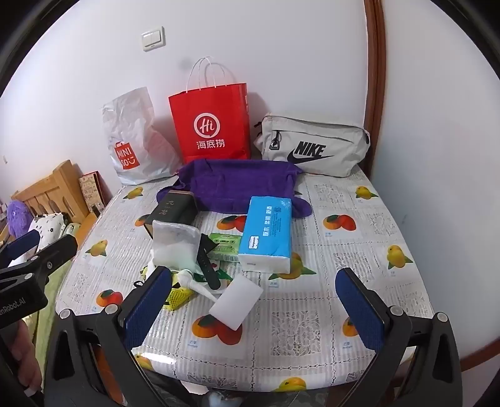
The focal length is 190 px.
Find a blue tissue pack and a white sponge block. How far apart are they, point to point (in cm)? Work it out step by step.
Blue tissue pack: pixel (264, 250), depth ≈ 31.6 cm
White sponge block: pixel (237, 301), depth ≈ 27.0 cm
Offset in the image plane ≈ 8.4 cm
Depth offset = 31.6 - 27.0 = 4.6 cm
Total distance = √(offset in the image plane² + depth offset²) = √(8.4² + 4.6²) = 9.6 cm
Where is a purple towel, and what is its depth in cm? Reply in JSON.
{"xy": [222, 185], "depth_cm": 55.6}
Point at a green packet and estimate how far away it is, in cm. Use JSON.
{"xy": [226, 252], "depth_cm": 35.3}
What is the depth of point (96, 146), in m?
0.656
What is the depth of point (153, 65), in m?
0.480
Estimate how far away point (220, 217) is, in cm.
46.6
